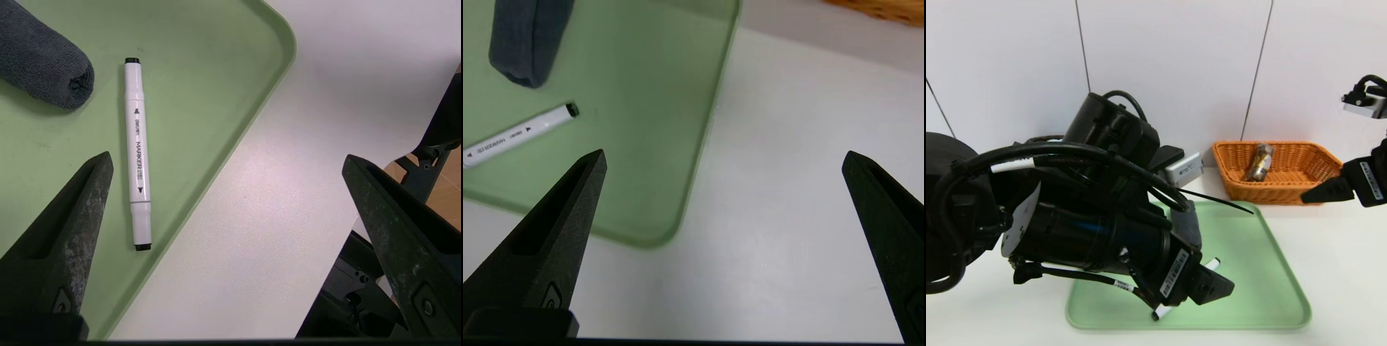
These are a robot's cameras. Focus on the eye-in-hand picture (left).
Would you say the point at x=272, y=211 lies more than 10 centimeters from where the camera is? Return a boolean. True
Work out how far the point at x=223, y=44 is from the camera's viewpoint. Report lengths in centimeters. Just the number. 28.7
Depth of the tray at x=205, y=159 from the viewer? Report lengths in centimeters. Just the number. 26.8
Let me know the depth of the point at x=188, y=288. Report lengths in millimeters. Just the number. 251
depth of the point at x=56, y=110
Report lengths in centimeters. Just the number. 23.2
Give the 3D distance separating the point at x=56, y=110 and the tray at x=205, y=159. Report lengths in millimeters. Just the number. 127
